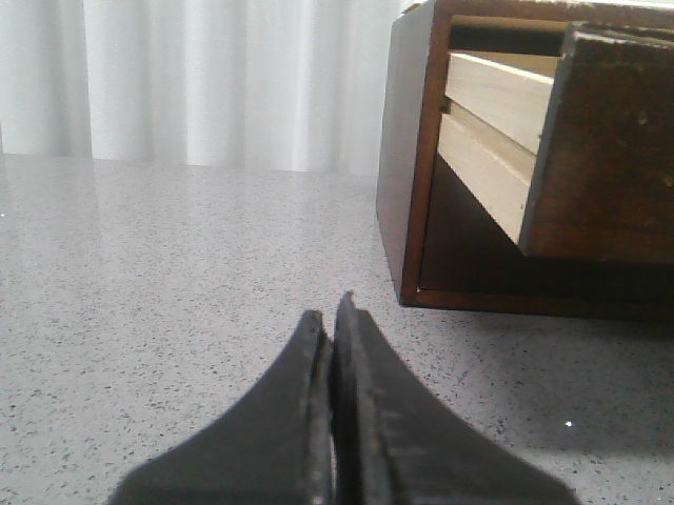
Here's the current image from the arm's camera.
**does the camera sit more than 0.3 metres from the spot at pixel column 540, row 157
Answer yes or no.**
No.

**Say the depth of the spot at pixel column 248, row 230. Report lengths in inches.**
Approximately 20.3 inches.

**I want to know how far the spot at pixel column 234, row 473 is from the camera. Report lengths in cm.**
Approximately 5.3 centimetres.

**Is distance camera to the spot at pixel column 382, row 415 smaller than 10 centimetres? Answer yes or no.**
Yes.

